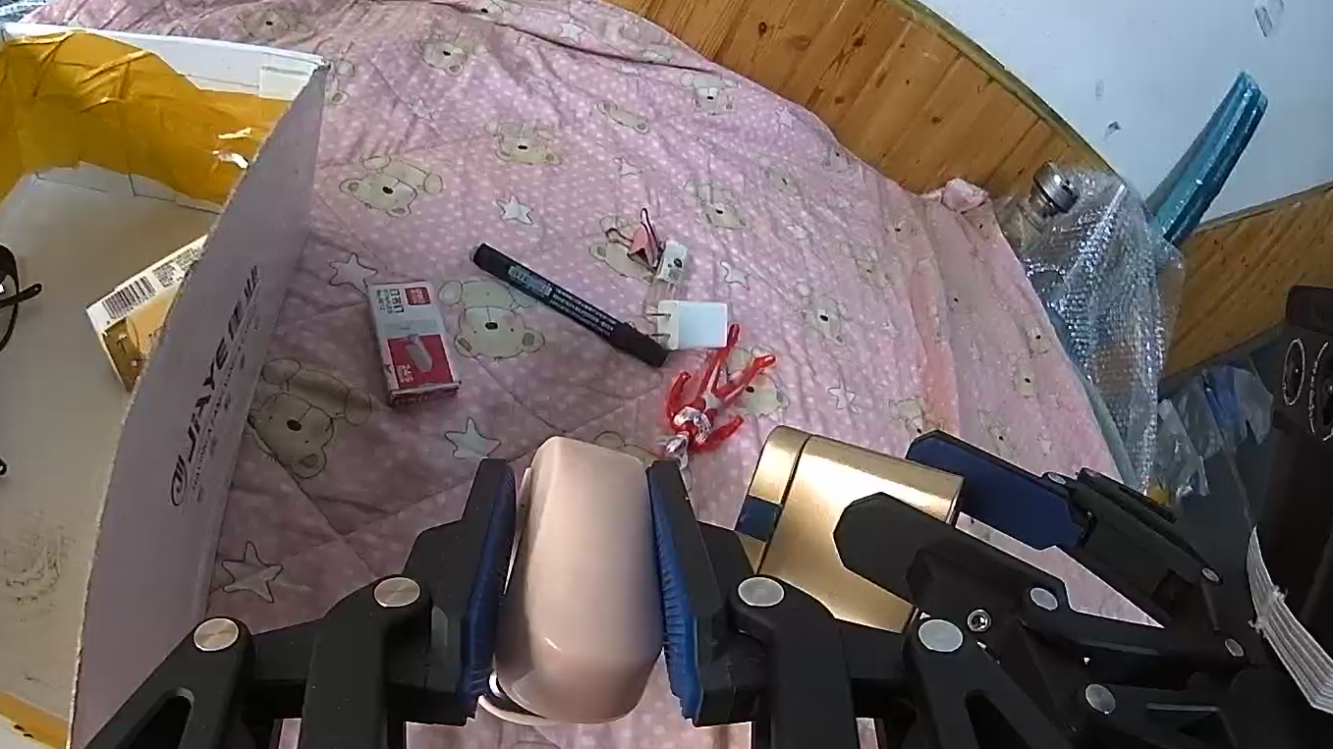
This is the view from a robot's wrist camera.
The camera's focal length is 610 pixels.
Width of the box located at (410, 331) please.
A) 2 centimetres B) 4 centimetres
B
Tell me the distance between the camera and the box located at (410, 331).
A) 31 centimetres B) 139 centimetres C) 296 centimetres D) 66 centimetres
A
